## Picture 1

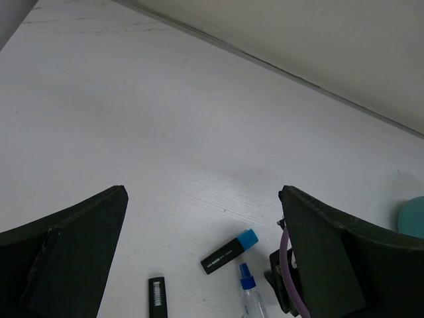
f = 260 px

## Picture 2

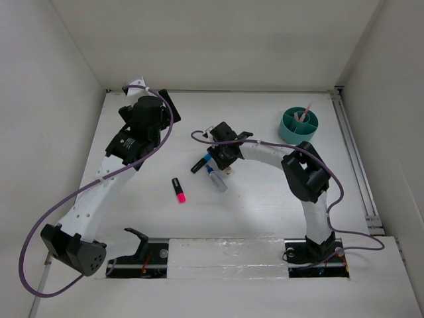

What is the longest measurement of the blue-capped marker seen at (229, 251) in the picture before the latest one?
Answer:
Best guess, 0.104 m.
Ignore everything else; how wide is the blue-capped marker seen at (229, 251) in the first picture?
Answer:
Probably around 0.027 m.
